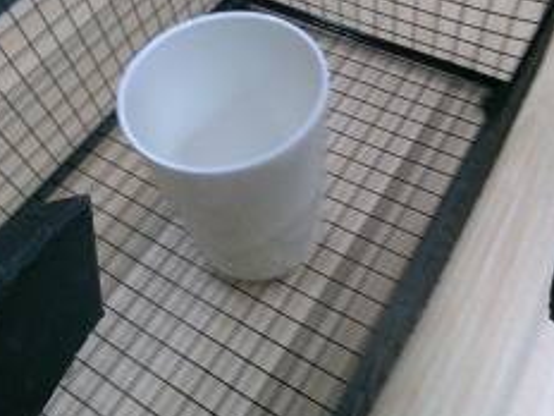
Straight-line distance, the cup located at column 232, row 142 to the point at column 287, row 314: 8.5 centimetres.
The photo places the cup located at column 232, row 142 at a depth of 24.7 centimetres.
Between the point at column 170, row 123 and the point at column 318, row 292, the one lying at greater depth is the point at column 318, row 292.
Of the point at column 287, row 314 and the point at column 244, row 29, nearest the camera position is the point at column 244, row 29.
Relative to the camera, the point at column 516, row 49 sits at a depth of 31.6 centimetres.
Looking at the point at column 158, row 180 and the point at column 146, row 283, what sits nearer the lens is the point at column 158, row 180.
Taking depth into account, the point at column 146, row 283 and the point at column 158, row 180 are 9.7 centimetres apart.
